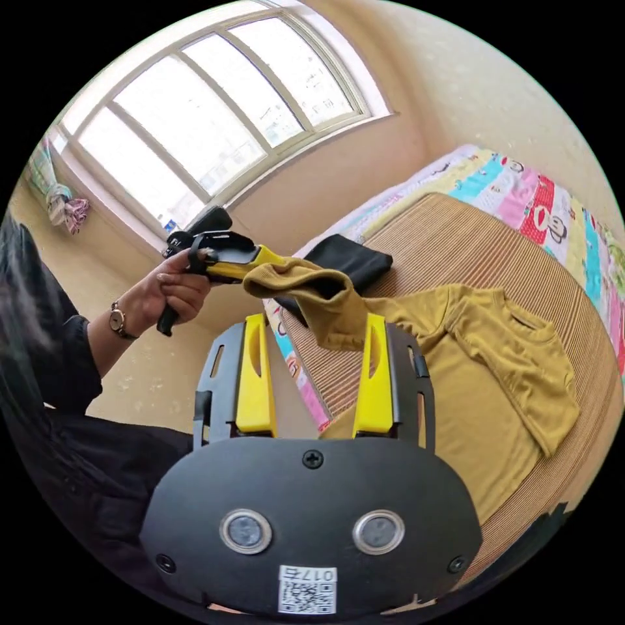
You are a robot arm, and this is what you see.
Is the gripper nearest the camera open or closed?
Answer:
The nearest gripper is open, with its yellow jaws apart.
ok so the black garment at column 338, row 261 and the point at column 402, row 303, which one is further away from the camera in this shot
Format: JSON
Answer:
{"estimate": "black garment at column 338, row 261"}
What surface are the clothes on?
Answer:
A brown striped mat on a bed
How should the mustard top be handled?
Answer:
Grip the fabric gently by a sleeve or edge and lift it slowly so it doesn't snag or stretch.
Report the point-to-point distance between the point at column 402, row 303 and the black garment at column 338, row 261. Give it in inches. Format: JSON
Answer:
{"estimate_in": 8.8}
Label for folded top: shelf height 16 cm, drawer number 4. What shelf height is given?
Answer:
16 cm
